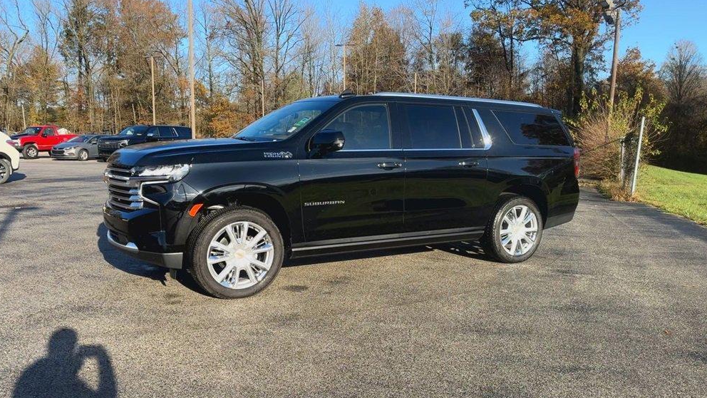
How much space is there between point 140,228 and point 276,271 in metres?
1.23

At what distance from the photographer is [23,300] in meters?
4.33

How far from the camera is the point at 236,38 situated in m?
43.1

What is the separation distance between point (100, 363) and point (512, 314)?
3173 mm

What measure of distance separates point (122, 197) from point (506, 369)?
3484mm

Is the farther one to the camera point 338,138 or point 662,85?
point 662,85

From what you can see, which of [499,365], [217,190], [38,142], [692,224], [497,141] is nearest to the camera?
[499,365]

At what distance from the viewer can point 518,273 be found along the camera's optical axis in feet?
18.2

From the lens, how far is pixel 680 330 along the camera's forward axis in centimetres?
397

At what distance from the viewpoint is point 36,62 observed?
5070 cm

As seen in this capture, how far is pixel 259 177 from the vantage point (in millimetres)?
4409

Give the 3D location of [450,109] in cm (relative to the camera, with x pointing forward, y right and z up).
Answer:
(556, 108, 100)

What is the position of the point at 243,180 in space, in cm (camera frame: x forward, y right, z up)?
(435, -96, 16)

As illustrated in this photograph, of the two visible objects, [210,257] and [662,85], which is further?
[662,85]

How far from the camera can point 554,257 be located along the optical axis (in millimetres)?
6314

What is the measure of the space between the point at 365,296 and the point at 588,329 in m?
1.89

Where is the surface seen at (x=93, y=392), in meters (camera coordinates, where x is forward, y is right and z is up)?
(2.87, -1.50, -1.12)

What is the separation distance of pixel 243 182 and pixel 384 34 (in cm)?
4780

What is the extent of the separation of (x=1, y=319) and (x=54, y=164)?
71.4 feet

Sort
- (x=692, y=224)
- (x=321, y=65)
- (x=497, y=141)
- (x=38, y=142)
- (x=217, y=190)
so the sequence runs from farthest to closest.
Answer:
(x=321, y=65) → (x=38, y=142) → (x=692, y=224) → (x=497, y=141) → (x=217, y=190)

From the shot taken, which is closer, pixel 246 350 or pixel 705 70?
pixel 246 350

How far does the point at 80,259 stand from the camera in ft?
18.5

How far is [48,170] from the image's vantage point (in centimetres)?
1879
